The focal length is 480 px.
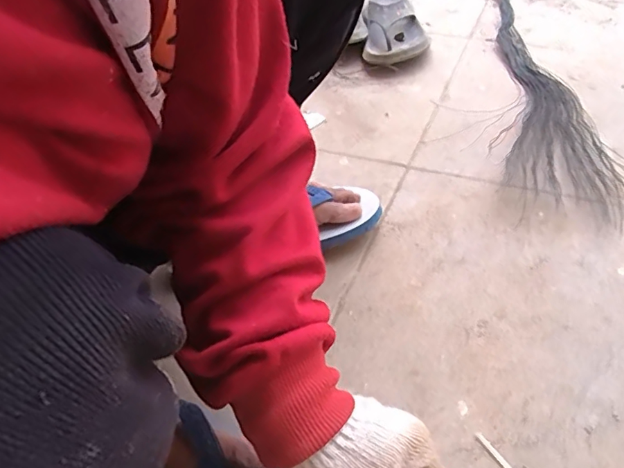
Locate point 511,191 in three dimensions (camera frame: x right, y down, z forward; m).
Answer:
(0.258, -0.055, 0.582)

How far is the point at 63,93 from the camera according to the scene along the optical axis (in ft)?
0.621

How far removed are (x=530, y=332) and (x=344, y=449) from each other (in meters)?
0.272

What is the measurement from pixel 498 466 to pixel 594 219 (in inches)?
12.81

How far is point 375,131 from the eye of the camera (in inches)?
28.48

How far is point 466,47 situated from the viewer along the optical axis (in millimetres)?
864

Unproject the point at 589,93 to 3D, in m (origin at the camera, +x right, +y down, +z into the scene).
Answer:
(0.459, -0.233, 0.726)

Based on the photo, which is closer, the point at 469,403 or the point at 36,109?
the point at 36,109

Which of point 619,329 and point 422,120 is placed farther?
point 422,120

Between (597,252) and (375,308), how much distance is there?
0.265 m

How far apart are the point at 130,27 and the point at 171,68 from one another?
1.75 inches

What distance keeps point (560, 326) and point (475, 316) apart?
8.6cm

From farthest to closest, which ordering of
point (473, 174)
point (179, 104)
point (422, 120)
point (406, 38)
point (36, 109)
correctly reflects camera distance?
point (406, 38) → point (422, 120) → point (473, 174) → point (179, 104) → point (36, 109)

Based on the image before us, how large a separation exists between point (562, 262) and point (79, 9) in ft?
1.628

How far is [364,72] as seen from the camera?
839 mm

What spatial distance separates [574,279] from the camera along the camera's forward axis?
0.483 metres

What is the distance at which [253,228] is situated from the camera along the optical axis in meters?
0.293

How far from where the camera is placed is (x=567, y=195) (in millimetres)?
564

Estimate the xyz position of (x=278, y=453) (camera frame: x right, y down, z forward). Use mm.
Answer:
(-17, 126, 280)

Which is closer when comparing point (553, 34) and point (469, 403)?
point (469, 403)

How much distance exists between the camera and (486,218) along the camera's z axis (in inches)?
22.27

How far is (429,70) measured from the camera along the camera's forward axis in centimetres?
83.7

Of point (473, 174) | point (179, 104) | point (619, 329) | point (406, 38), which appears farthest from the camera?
point (406, 38)
